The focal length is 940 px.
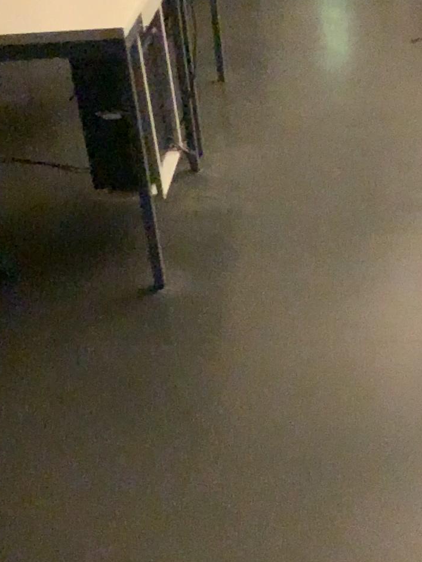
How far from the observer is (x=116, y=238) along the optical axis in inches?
116

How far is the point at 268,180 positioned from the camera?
316 cm

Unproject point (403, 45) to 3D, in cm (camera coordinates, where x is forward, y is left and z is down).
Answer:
(415, -85, -104)

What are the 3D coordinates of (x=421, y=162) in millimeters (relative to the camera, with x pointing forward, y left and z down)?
(3147, -707, -400)

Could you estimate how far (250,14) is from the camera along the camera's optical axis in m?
4.76

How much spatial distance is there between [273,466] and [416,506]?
31cm

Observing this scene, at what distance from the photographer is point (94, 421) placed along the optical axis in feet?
7.11

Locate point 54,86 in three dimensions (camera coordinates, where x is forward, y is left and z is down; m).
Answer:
(4.15, 0.68, -0.85)

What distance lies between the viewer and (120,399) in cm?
223

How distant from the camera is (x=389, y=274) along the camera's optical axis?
2574 mm

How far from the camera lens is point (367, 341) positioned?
232cm

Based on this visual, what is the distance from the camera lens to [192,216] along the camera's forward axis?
3.01 m

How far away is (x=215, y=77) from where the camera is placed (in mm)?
4014

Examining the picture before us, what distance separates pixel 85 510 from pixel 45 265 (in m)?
1.08

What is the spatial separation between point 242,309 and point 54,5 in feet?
3.12
